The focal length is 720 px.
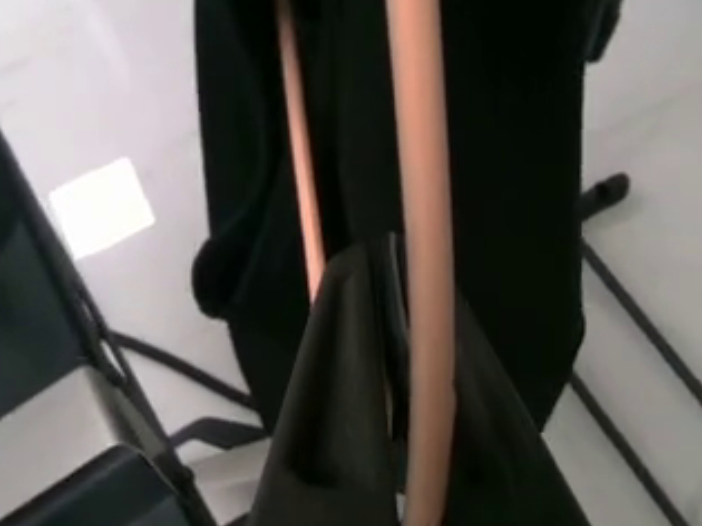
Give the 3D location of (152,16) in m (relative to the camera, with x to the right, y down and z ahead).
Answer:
(-0.403, -0.499, 1.455)

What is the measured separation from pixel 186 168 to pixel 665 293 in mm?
836

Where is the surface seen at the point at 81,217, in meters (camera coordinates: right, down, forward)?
(-0.489, -0.083, 1.285)

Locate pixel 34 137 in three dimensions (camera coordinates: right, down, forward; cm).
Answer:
(-60.8, -24.2, 136.0)

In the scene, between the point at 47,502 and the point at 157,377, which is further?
the point at 157,377

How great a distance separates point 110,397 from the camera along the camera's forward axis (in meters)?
0.388

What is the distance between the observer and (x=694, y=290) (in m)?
1.138

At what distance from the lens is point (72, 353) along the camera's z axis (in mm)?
398

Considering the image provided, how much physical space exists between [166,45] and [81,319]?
3.715 feet

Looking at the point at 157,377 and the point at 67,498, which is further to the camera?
the point at 157,377

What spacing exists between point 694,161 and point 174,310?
0.902 meters

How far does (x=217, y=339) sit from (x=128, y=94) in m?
0.540

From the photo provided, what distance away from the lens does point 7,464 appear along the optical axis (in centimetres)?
37.9

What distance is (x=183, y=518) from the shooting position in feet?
1.249

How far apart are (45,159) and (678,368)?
114.7cm

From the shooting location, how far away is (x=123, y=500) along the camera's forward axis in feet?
1.246

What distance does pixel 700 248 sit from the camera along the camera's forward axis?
1.164 metres

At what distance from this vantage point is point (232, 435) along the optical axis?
0.913 m

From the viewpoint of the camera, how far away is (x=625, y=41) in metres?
1.334

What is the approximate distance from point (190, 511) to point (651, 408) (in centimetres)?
86.9
